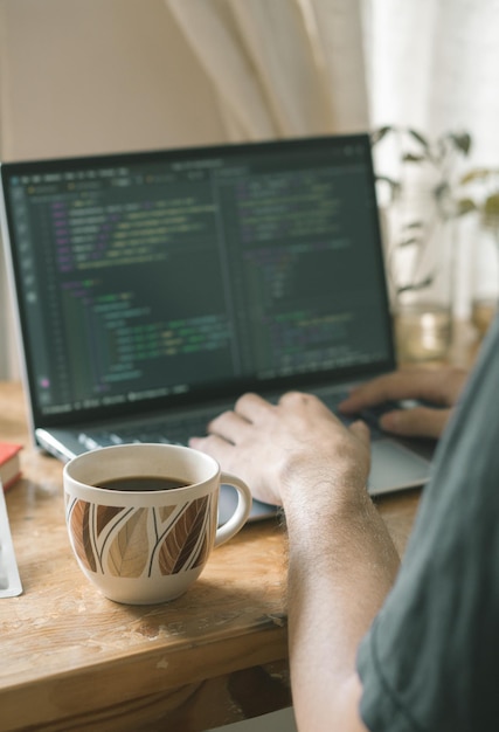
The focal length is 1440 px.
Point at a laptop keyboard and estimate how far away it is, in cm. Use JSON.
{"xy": [200, 422], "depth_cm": 122.6}
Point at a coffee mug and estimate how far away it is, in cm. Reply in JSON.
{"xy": [147, 518], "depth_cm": 89.6}
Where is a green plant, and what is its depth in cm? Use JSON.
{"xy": [434, 185], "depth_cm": 159.4}
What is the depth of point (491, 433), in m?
0.748
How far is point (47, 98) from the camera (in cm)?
150.4
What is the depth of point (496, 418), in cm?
74.8
